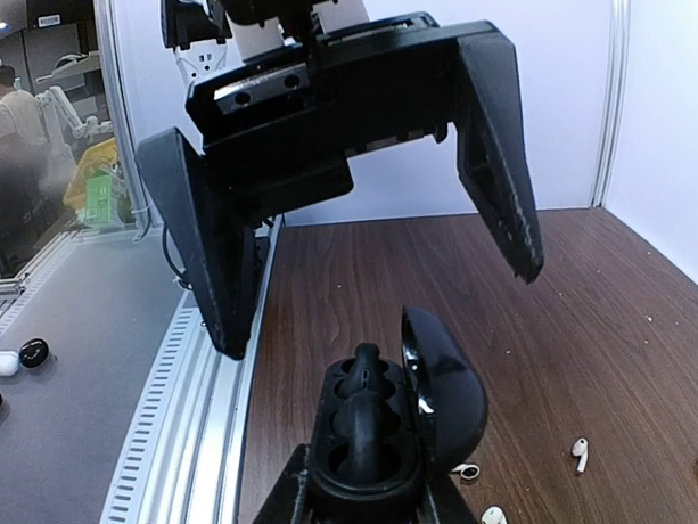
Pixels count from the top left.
<question>Tell me the distance from the camera to pixel 423,158.
A) 685 millimeters B) 337 millimeters</question>
<answer>A</answer>
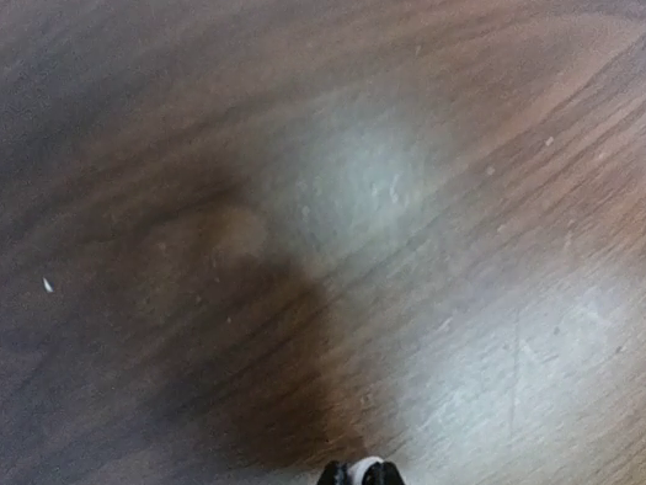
<question>Tell me the distance from the camera to pixel 14,380.
A) 275 millimeters B) 115 millimeters C) 425 millimeters D) 178 millimeters</question>
<answer>B</answer>
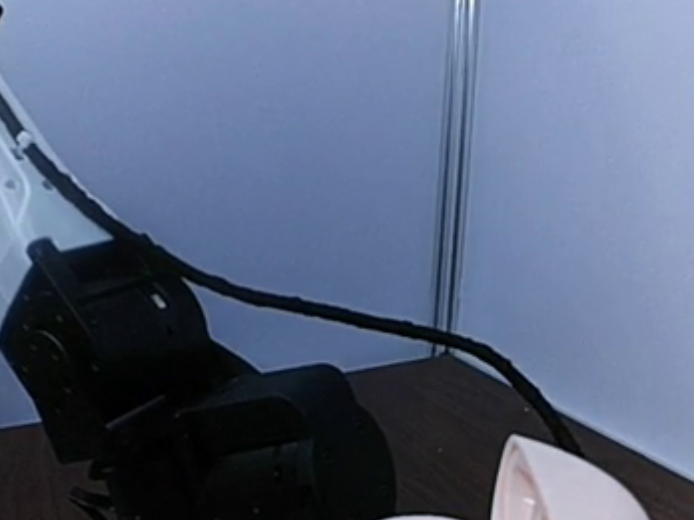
<question>Tell me the distance from the camera to pixel 174,58.
A) 1413 millimeters B) 755 millimeters</question>
<answer>B</answer>
